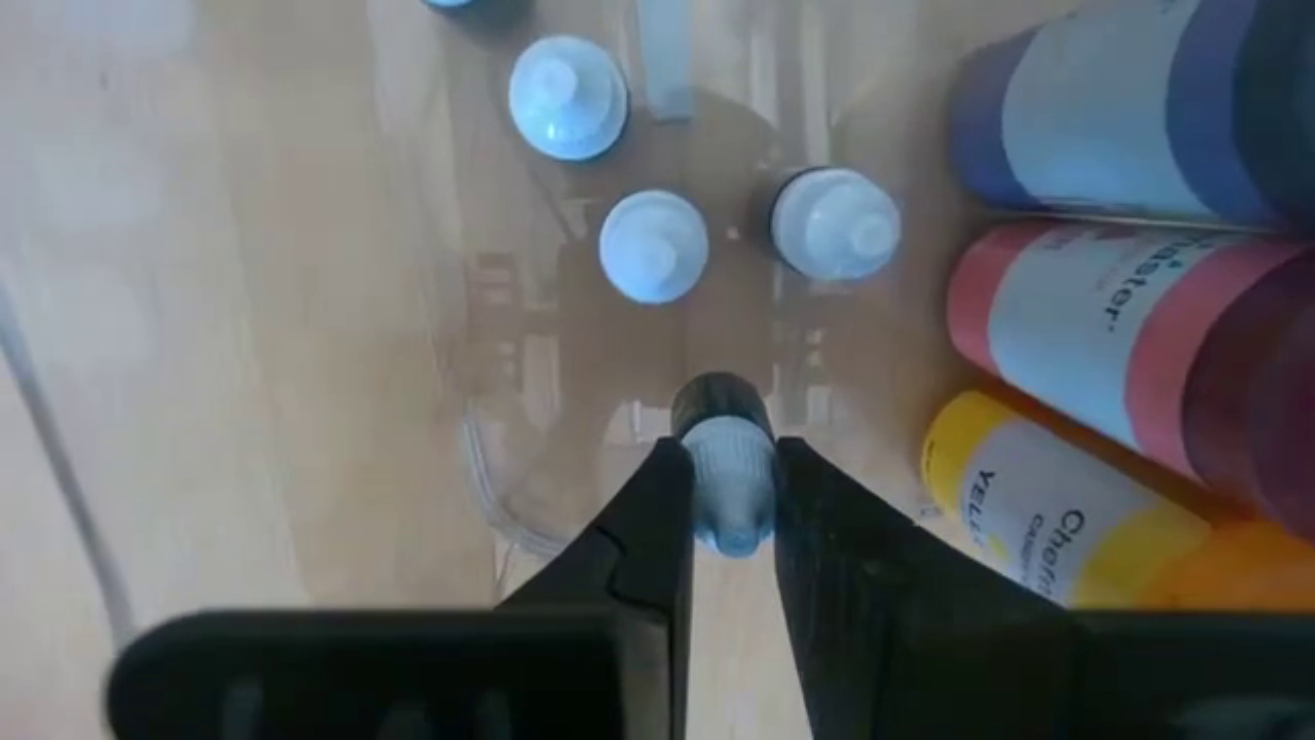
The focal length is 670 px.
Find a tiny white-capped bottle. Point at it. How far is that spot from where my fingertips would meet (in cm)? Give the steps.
Where the fingertips would meet: at (721, 484), depth ≈ 10.9 cm
Tiny white-capped bottle: at (654, 229), depth ≈ 9.9 cm
Forward = object depth − fingertip depth = 9.9 − 10.9 = -1.0 cm
Right of the fingertips ≈ -1.1 cm
Down from the fingertips ≈ -3.9 cm
Distance = √(forward² + right² + down²) = √((-1.0)² + (-1.1)² + (-3.9)²) = 4.2 cm
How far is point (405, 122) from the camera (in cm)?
12.5
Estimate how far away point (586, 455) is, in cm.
14.1
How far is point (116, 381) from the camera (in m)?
0.14
